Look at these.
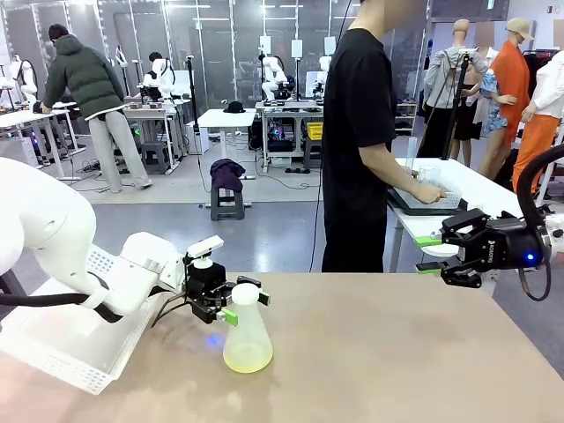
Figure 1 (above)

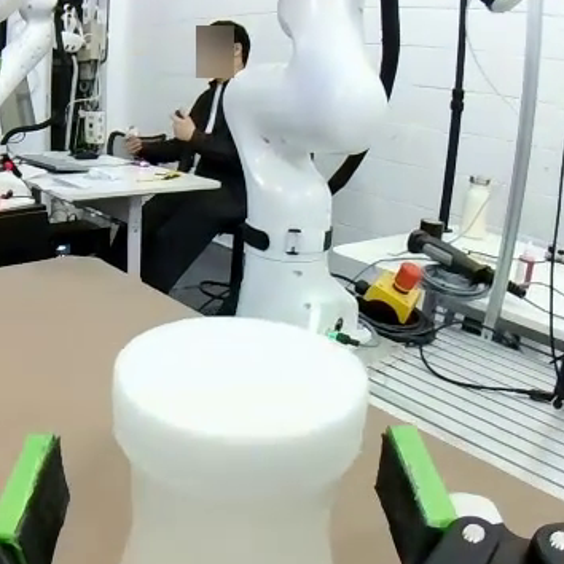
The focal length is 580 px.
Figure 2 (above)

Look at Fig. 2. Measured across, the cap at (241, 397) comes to 45 mm.
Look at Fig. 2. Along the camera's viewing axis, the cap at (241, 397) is 100 mm out.
